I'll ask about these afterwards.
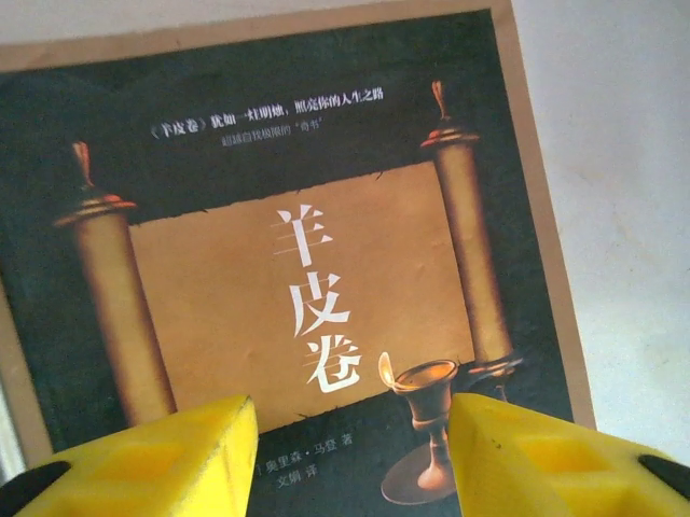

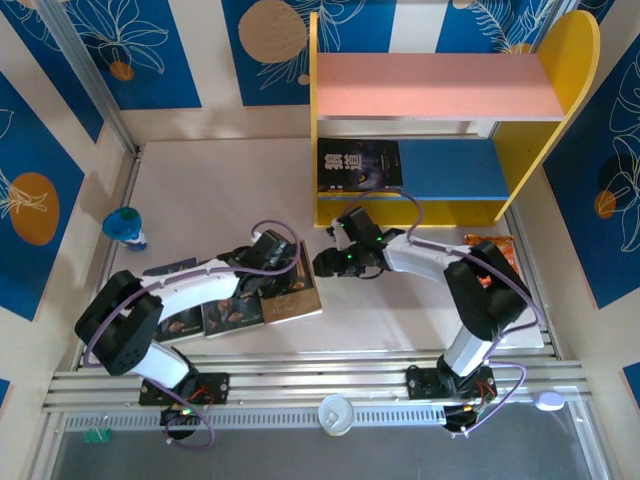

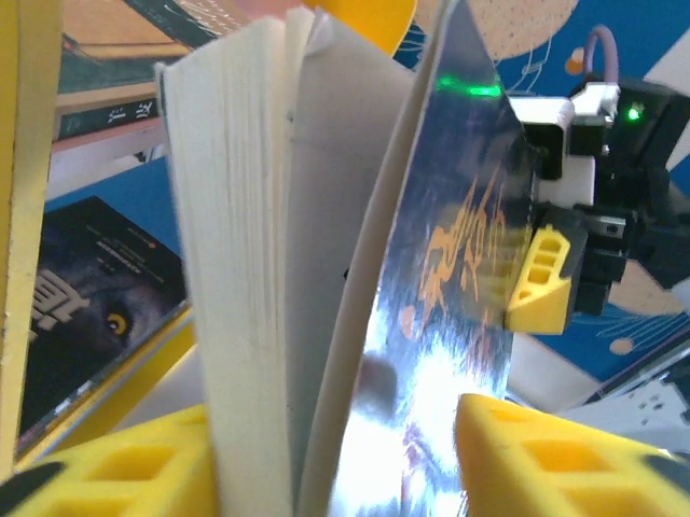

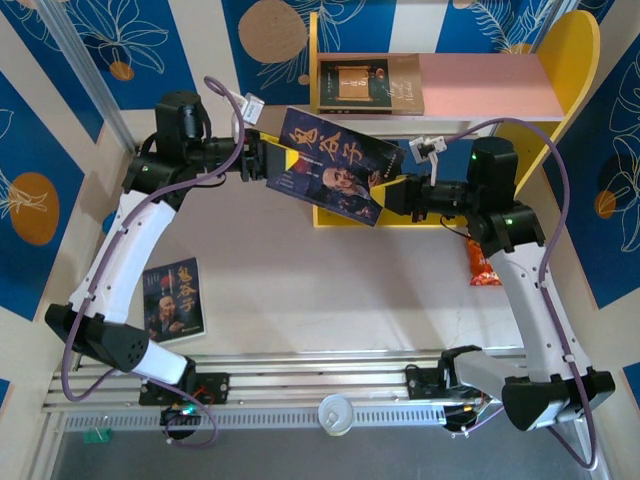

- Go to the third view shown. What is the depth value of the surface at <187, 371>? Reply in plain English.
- Depth: 55.0 centimeters.
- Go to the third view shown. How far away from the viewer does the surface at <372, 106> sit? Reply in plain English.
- 8.2 centimeters or so.
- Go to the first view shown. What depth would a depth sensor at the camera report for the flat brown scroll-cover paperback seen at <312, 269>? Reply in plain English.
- The flat brown scroll-cover paperback seen at <312, 269> sits about 10.8 centimeters away.
